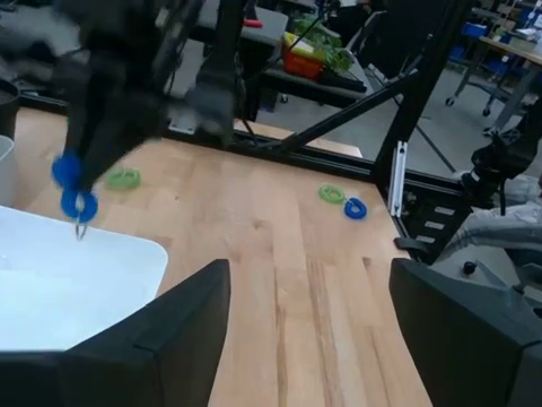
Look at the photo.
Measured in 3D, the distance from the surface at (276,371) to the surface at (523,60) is 449.5 centimetres.
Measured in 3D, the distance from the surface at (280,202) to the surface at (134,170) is 24.1 centimetres.
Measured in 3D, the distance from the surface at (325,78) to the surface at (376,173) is 44.2 centimetres.
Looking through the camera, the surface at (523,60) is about 368.3 centimetres away.
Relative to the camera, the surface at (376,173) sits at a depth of 75.8 centimetres.
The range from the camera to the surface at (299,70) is 104.9 centimetres.
